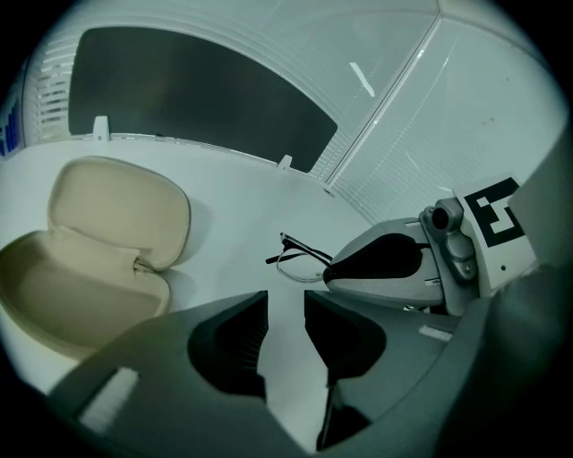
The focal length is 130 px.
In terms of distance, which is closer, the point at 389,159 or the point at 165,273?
the point at 165,273

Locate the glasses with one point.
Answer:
(299, 259)

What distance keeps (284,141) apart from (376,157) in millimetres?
513

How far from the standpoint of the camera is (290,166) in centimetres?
51.6

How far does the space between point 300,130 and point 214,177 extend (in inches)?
13.74

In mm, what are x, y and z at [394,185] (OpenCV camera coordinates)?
(524, -195, 544)

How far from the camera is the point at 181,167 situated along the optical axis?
20.0cm

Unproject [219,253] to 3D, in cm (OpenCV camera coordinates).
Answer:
(-7.2, 3.0, 13.5)

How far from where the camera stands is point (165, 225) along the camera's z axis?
94 millimetres

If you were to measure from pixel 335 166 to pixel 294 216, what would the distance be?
59.6cm

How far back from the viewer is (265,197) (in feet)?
0.881

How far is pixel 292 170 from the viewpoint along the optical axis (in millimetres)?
527

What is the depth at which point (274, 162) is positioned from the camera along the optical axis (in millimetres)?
461

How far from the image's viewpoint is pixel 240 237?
165 mm

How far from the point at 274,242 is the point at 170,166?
0.230 m

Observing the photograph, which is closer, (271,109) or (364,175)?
(271,109)

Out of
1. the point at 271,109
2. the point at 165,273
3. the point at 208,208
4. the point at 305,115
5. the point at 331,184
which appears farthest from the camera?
the point at 331,184

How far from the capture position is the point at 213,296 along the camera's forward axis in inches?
4.03
